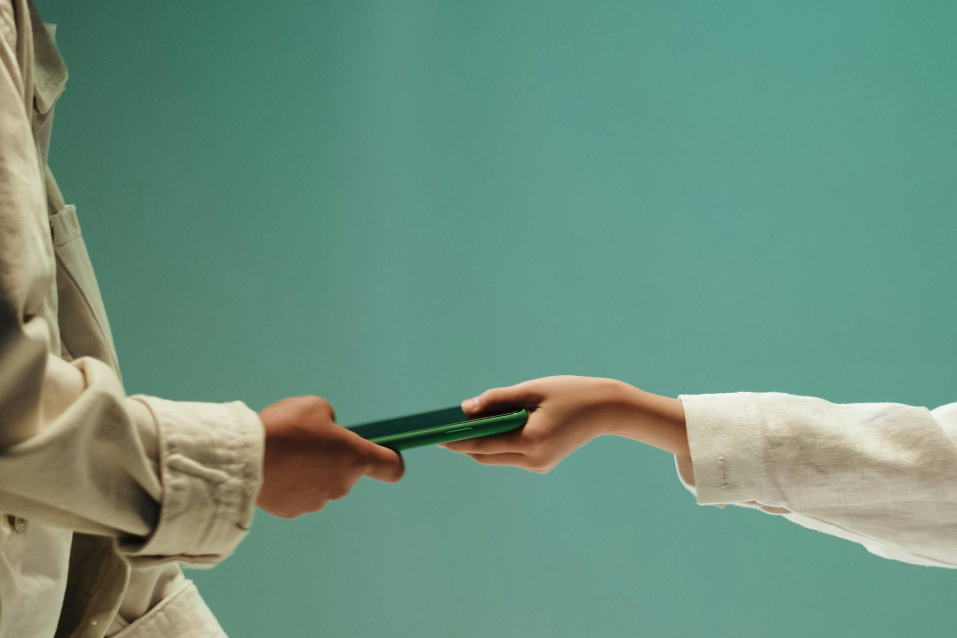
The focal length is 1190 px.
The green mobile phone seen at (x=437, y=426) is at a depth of 96.1 centimetres.
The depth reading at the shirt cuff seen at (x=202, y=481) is 77.5 centimetres.
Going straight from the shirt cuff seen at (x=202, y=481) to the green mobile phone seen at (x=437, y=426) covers 23.8 centimetres.
